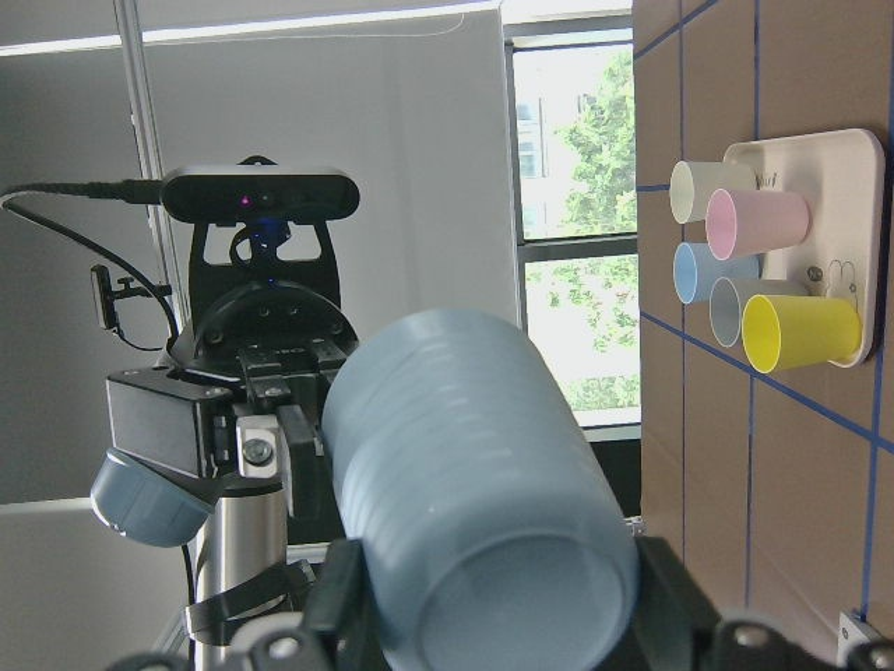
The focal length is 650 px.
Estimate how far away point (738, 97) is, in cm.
80.1
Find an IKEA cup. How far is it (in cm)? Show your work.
Location: (749, 222)
Edge pixels: (757, 190), (757, 253)
Apparent span = 253 - 190 = 63 px
Actual span ≈ 6.5 cm
Distance = focal length × actual span / apparent span = 650 × 6.5 / 63 = 67.1 cm
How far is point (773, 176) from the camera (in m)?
0.73
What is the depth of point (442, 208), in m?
2.25
